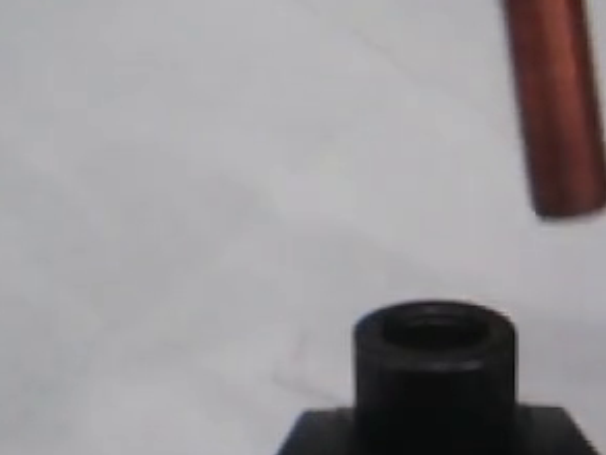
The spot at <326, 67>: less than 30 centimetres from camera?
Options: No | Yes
No
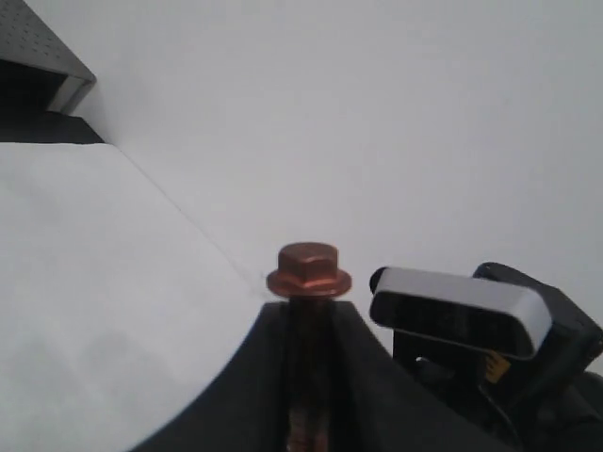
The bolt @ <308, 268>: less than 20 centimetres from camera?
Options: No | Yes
Yes
